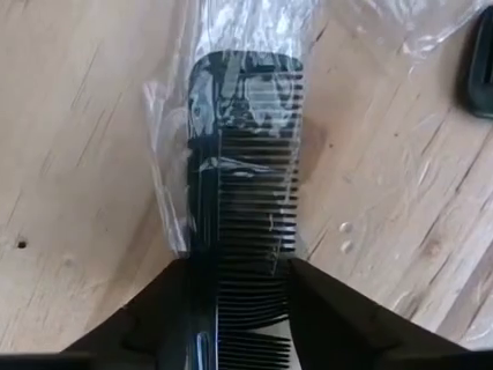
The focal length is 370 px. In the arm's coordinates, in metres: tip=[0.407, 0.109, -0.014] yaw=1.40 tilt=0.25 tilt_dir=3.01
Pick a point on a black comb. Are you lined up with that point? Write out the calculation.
Black comb: pixel (243, 231)
Going straight down, the gripper lands at: (242, 272)
Offset right in the picture ≈ -0.001 m
Offset up in the picture ≈ 0.014 m
Picture right, in the arm's axes = (cos(yaw), sin(yaw)) = (cos(1.40), sin(1.40)) = (0.170, 0.985)
Picture up, in the arm's axes = (-sin(yaw), cos(yaw)) = (-0.985, 0.170)
Move = offset right × picture right + offset up × picture up = -0.001 × (0.170, 0.985) + 0.014 × (-0.985, 0.170) = (-0.014, 0.001) m
New position = tip + move = (0.407, 0.109) + (-0.014, 0.001) = (0.393, 0.110) m
Distance to move = √((-0.014)² + 0.001²) = 0.014 m
Lined up (within 0.02 m)? 0.014 < 0.02, so yes
